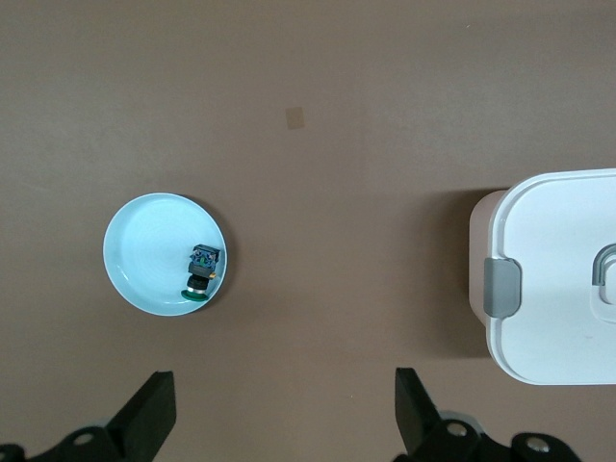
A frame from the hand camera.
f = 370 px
- Please estimate how far the spot at (x=138, y=260) lies from the blue plate at pixel (x=144, y=259). [cm]
- 1.1 cm
- How far is the blue plate at pixel (x=144, y=259) from me, looking through this camera in cm?
- 56.4 cm
- What is the distance between the camera and the spot at (x=47, y=211) in cm?
- 56.4 cm
- Please tell me the depth of the spot at (x=277, y=333) as seen from the camera. [cm]
- 57.8 cm
